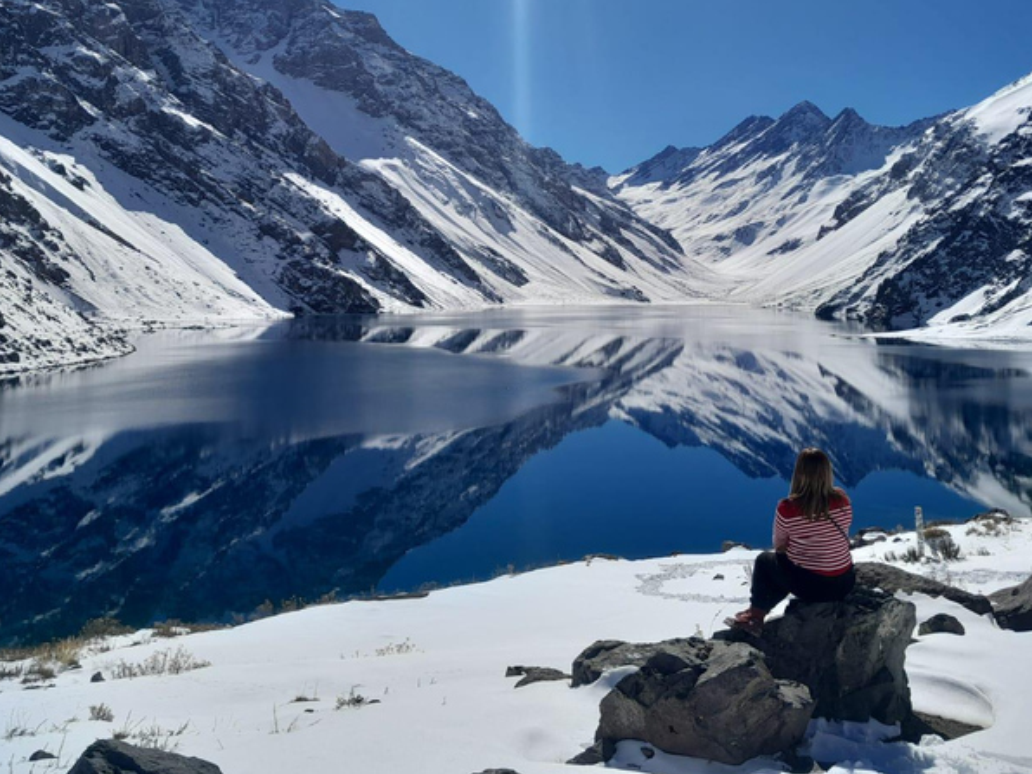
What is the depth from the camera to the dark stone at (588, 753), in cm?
650.0
